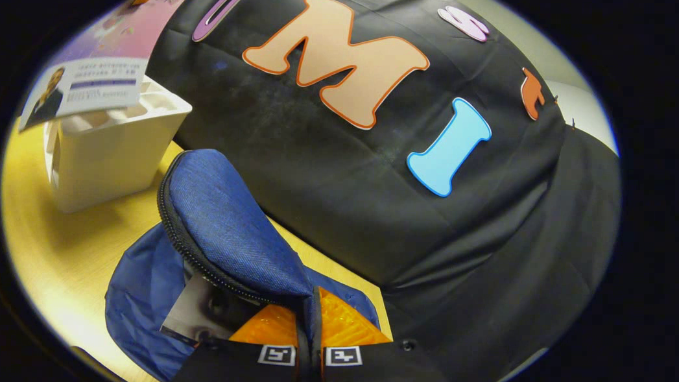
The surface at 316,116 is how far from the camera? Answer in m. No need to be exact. Its depth is about 0.44m.
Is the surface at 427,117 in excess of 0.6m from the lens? No
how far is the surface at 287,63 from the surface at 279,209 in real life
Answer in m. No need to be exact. 0.42m
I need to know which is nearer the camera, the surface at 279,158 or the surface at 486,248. The surface at 279,158 sits closer.
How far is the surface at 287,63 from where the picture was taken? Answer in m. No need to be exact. Roughly 0.38m.
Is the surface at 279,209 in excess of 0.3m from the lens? Yes
